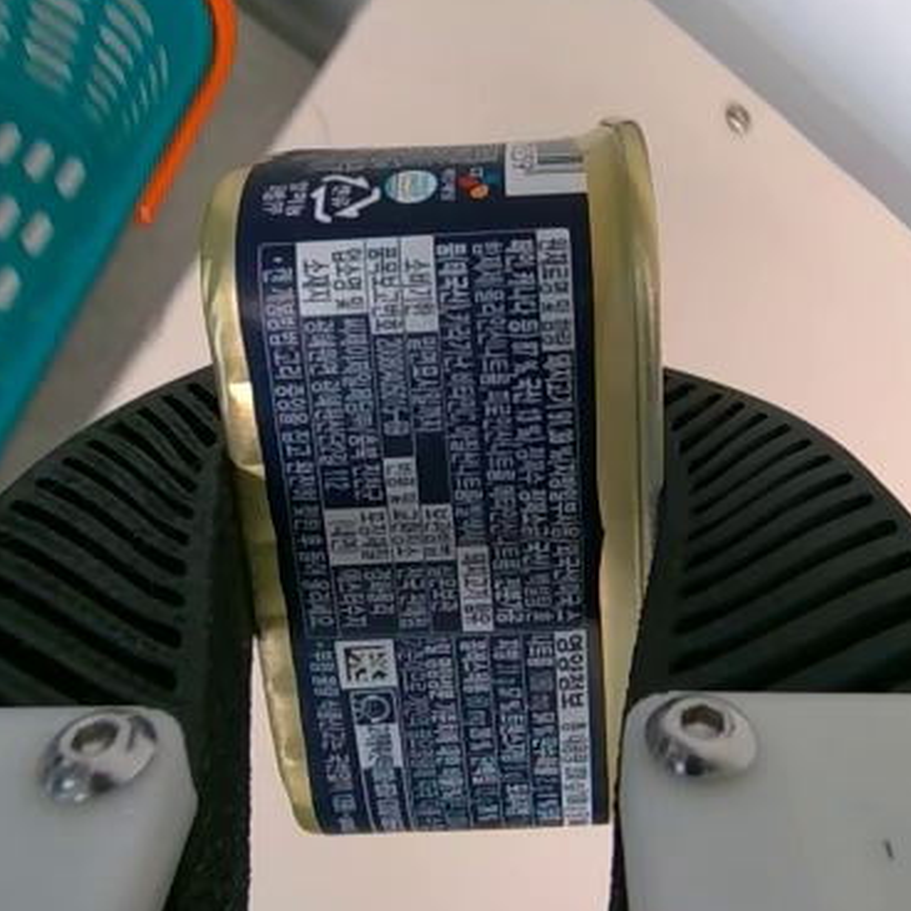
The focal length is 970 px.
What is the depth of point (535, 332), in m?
0.106
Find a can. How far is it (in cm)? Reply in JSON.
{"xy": [434, 313], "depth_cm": 10.5}
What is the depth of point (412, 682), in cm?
11.8
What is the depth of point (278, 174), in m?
0.109
